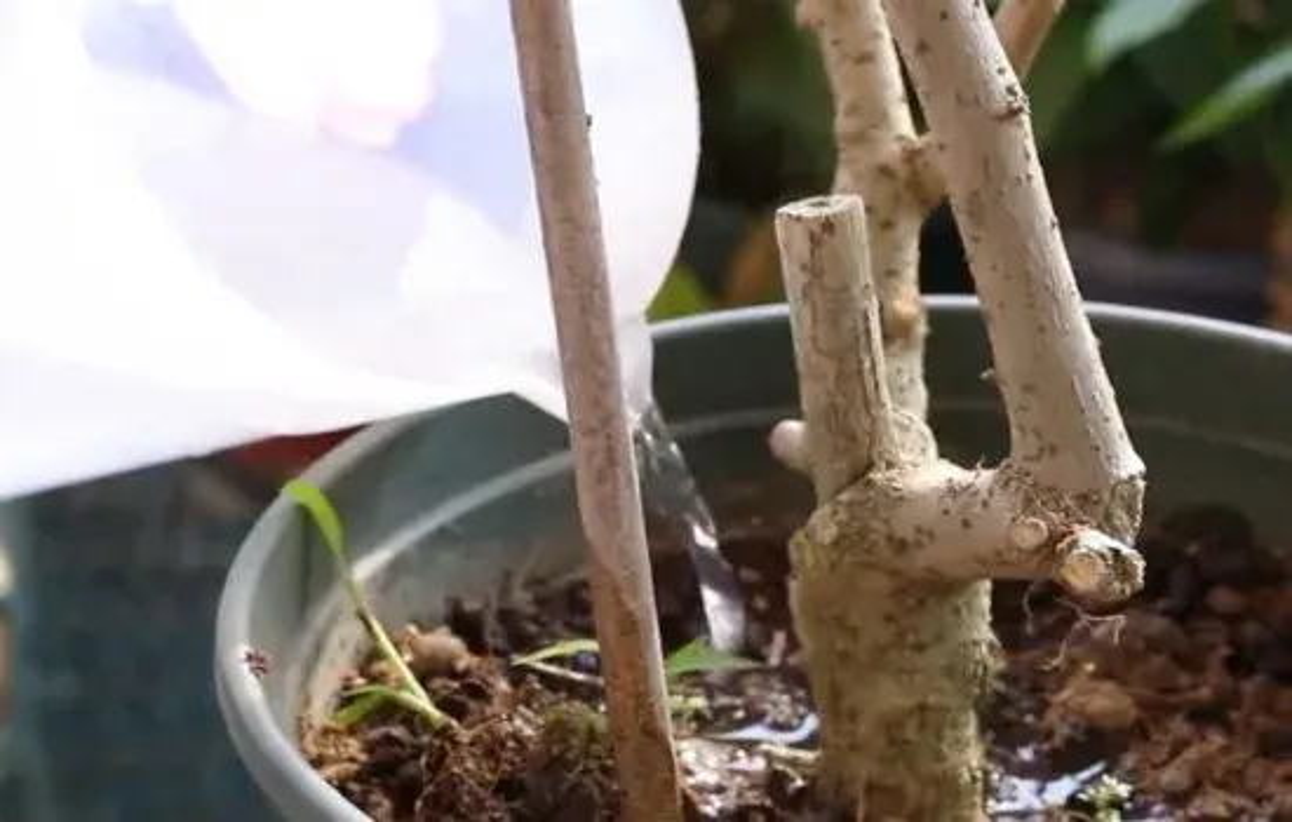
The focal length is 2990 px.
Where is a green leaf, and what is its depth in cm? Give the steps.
Pixel: (703, 661)
Endpoints: (665, 661), (757, 663)
Size in the image = sqrt((757 - 665)^2 + (663 - 661)^2) = 92 px
Real size: about 2.1 cm
Depth = focal length * real size / size in the image = 2990 * 2.1 / 92 = 68.2 cm
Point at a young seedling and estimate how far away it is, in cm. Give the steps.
Pixel: (367, 621)
Endpoints: (301, 480), (433, 729)
Size in the image = sqrt((433 - 301)^2 + (729 - 480)^2) = 282 px
Real size: about 6.3 cm
Depth = focal length * real size / size in the image = 2990 * 6.3 / 282 = 66.8 cm
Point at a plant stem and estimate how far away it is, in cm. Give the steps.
Pixel: (391, 649)
Endpoints: (334, 550), (438, 729)
Size in the image = sqrt((438 - 334)^2 + (729 - 550)^2) = 207 px
Real size: about 4.6 cm
Depth = focal length * real size / size in the image = 2990 * 4.6 / 207 = 66.4 cm
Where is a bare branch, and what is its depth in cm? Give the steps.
Pixel: (973, 531)
Endpoints: (818, 508), (1142, 562)
Size in the image = sqrt((1142 - 818)^2 + (562 - 508)^2) = 328 px
Real size: about 6.4 cm
Depth = focal length * real size / size in the image = 2990 * 6.4 / 328 = 58.3 cm
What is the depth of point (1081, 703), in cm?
69.8
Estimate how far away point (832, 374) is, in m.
0.599
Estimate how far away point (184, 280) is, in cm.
61.8
